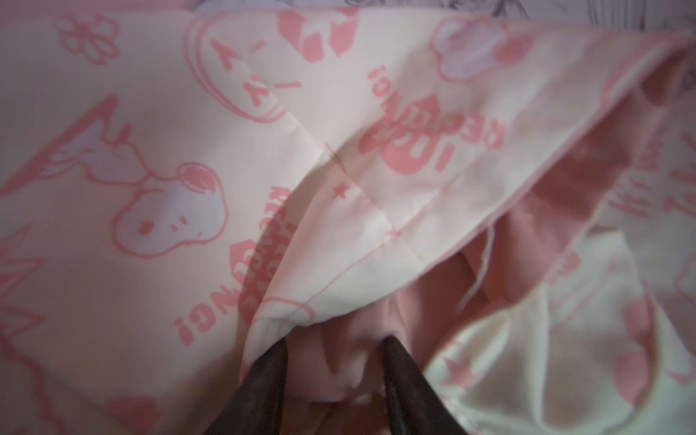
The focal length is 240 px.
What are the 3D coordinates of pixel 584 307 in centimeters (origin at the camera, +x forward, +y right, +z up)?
(8.1, 8.2, -2.9)

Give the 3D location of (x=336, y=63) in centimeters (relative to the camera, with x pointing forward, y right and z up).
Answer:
(9.4, -0.1, 5.4)

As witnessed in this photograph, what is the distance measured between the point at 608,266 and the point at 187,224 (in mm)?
139

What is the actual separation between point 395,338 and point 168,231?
90 millimetres

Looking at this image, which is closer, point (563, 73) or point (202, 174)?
point (563, 73)

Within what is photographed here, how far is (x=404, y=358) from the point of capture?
79mm

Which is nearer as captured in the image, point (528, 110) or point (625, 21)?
point (528, 110)

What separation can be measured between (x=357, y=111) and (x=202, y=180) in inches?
2.73

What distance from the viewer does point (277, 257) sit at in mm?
96

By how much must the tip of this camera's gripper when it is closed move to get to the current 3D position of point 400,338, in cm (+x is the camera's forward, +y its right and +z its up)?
(0.4, 2.5, 0.3)

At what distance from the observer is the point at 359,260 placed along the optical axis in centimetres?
9.1

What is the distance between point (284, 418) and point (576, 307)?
107 millimetres

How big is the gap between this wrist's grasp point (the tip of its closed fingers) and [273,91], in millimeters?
100

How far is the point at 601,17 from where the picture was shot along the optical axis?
0.104 meters

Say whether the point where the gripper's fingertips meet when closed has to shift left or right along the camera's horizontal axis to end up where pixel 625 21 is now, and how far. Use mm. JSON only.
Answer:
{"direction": "right", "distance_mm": 120}

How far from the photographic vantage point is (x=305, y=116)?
0.317ft

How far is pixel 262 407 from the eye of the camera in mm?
65

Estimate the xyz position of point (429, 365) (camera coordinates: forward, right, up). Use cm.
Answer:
(10.4, 3.9, -6.1)

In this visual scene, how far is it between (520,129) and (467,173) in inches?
0.68

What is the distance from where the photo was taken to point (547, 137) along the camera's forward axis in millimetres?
65

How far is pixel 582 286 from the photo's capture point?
0.079 meters

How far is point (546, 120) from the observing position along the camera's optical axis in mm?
66

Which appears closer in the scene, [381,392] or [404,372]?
[404,372]
